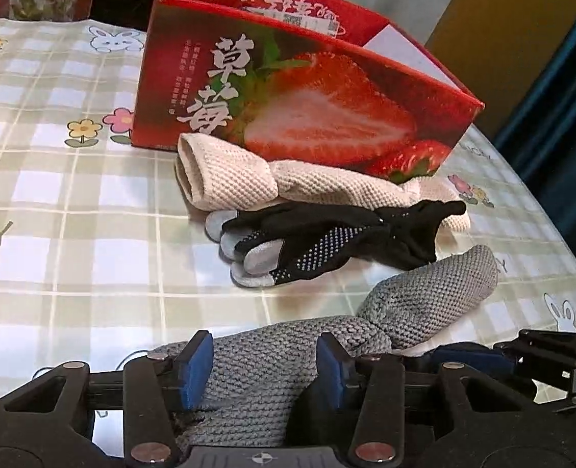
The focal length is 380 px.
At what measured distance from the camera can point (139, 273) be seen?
223 mm

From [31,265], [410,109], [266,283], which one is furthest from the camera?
[410,109]

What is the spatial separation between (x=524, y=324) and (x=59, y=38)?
63.6 centimetres

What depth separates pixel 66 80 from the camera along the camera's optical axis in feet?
1.050

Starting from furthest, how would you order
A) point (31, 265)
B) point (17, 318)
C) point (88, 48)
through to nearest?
point (88, 48), point (31, 265), point (17, 318)

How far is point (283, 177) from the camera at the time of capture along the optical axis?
0.954 ft

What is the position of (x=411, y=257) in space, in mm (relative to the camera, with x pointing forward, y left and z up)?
(312, -105, -19)

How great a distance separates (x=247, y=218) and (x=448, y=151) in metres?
0.240

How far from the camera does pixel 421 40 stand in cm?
87.6

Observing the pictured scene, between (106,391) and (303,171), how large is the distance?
0.768 ft

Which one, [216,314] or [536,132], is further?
[536,132]

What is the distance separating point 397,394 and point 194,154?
8.97 inches

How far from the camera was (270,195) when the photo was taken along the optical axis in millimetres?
282

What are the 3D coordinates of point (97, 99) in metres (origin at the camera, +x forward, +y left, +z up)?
(0.318, 0.181, 0.132)

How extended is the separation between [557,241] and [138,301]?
0.608m

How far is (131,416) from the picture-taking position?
0.067m

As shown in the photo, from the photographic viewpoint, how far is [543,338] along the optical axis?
8.37 inches

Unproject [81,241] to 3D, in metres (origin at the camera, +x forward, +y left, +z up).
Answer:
(0.219, 0.131, -0.004)

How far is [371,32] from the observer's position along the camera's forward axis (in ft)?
1.552

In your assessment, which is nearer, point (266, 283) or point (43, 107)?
point (266, 283)

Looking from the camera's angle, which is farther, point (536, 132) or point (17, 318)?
point (536, 132)

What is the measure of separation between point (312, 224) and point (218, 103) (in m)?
0.121

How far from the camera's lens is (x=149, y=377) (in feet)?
0.280
